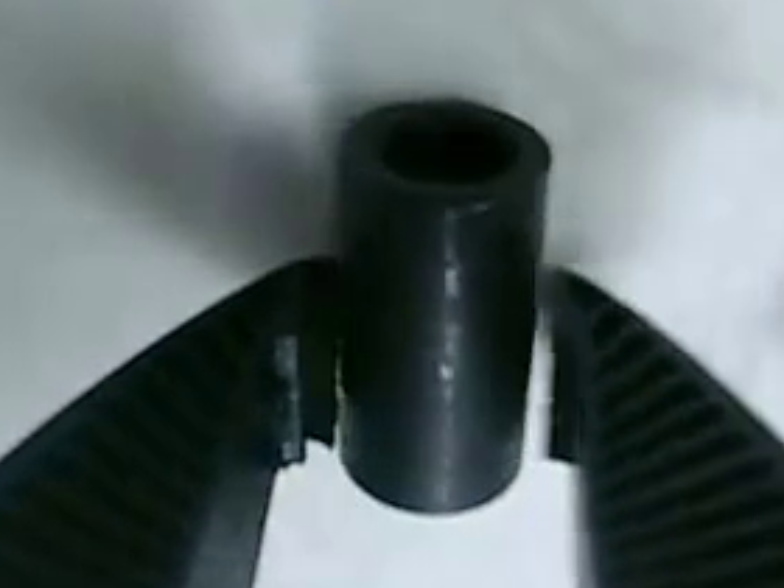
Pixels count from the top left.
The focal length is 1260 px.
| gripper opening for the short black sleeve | 19 mm |
